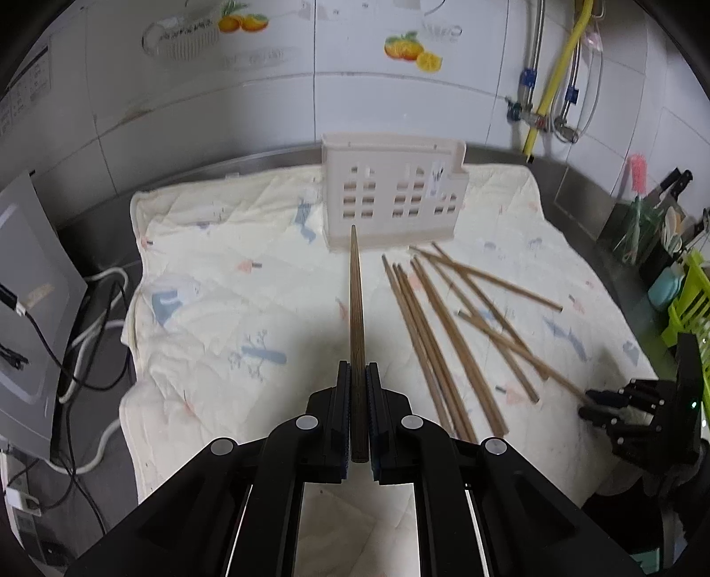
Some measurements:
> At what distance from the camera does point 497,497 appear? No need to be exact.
~5 cm
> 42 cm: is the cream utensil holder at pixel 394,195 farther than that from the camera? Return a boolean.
false
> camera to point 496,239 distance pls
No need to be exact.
~40 cm
